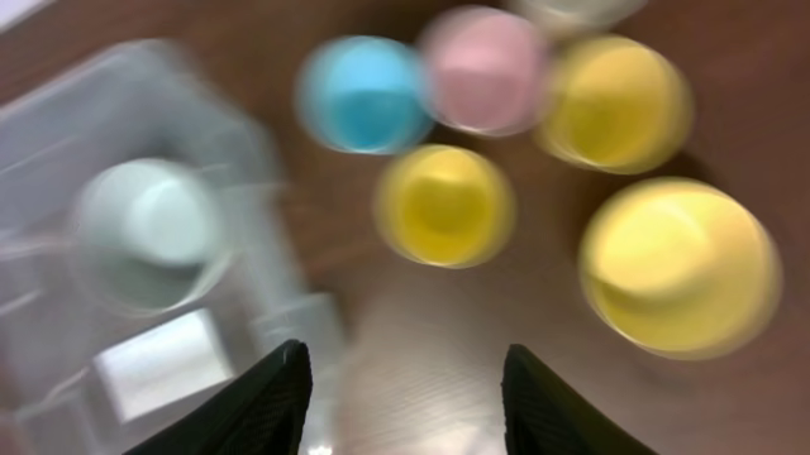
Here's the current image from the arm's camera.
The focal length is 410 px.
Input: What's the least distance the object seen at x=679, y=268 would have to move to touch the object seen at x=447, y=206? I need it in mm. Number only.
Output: 57
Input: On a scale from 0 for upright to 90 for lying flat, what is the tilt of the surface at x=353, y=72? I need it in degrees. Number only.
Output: 46
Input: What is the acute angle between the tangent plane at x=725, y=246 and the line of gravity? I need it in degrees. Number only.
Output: 24
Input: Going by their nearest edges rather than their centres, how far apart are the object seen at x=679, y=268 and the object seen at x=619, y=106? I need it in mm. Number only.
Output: 11
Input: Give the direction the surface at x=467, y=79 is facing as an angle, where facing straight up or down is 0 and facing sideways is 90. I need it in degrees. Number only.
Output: 6
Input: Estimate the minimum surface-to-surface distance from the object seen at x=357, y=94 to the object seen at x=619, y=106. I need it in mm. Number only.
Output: 73
